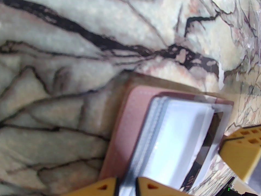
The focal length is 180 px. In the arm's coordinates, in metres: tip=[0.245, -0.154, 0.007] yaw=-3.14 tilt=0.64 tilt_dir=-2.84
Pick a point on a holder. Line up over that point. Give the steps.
Holder: at (129, 123)
Spot straight below the gripper: (118, 177)
Offset right in the image ~ 0.005 m
Offset up in the image ~ 0.034 m
Image right, in the arm's axes = (cos(yaw), sin(yaw)) = (cos(-3.14), sin(-3.14)) = (-1.000, -0.002)
Image up, in the arm's axes = (-sin(yaw), cos(yaw)) = (0.002, -1.000)
Move = offset right * image right + offset up * image up = 0.005 * (-1.000, -0.002) + 0.034 * (0.002, -1.000) = (-0.005, -0.034) m
Goal = tip + move = (0.245, -0.154) + (-0.005, -0.034) = (0.240, -0.188) m
Length of the move = sqrt((-0.005)**2 + (-0.034)**2) = 0.034 m
Lined up already (within 0.02 m)? 0.034 >= 0.02, so no
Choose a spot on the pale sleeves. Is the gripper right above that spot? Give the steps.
Pale sleeves: at (176, 136)
Spot straight below the gripper: (118, 177)
Offset right in the image ~ 0.037 m
Offset up in the image ~ 0.017 m
Image right, in the arm's axes = (cos(yaw), sin(yaw)) = (cos(-3.14), sin(-3.14)) = (-1.000, -0.002)
Image up, in the arm's axes = (-sin(yaw), cos(yaw)) = (0.002, -1.000)
Move = offset right * image right + offset up * image up = 0.037 * (-1.000, -0.002) + 0.017 * (0.002, -1.000) = (-0.037, -0.017) m
Goal = tip + move = (0.245, -0.154) + (-0.037, -0.017) = (0.208, -0.171) m
Length of the move = sqrt((-0.037)**2 + (-0.017)**2) = 0.041 m
Lined up (within 0.02 m)? 0.041 >= 0.02, so no
